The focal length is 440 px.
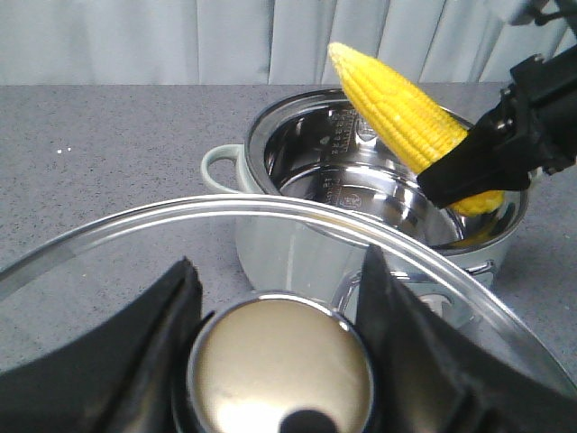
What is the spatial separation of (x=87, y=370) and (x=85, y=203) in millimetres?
467

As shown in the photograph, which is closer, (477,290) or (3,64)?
(477,290)

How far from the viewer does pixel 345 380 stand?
0.306ft

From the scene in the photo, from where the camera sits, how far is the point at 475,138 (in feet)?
0.955

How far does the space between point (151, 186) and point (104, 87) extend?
26.7 centimetres

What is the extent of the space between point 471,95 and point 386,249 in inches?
27.97

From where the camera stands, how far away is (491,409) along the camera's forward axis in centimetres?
6.3

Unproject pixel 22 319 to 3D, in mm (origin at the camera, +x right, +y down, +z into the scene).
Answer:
(-225, 104, 376)

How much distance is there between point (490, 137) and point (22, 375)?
0.905 feet

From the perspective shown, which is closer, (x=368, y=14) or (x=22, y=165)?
(x=22, y=165)

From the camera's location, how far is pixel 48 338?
1.203 ft

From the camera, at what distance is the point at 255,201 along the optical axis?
0.203m

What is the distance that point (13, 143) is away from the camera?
56.6 cm

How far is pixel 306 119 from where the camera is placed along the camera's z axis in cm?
44.9

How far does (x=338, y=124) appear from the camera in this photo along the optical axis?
472 mm

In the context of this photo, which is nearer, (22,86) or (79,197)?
(79,197)

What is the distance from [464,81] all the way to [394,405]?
2.815ft

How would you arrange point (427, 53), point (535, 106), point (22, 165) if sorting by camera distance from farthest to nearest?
point (427, 53), point (22, 165), point (535, 106)

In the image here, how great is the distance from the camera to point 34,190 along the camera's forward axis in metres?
0.501

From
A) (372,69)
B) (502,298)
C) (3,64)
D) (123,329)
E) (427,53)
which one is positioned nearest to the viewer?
(123,329)

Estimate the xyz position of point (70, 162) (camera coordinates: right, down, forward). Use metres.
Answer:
(-0.268, -0.041, 0.547)

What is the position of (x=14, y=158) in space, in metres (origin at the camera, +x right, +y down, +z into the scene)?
(-0.334, -0.047, 0.543)

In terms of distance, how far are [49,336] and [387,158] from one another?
14.29 inches
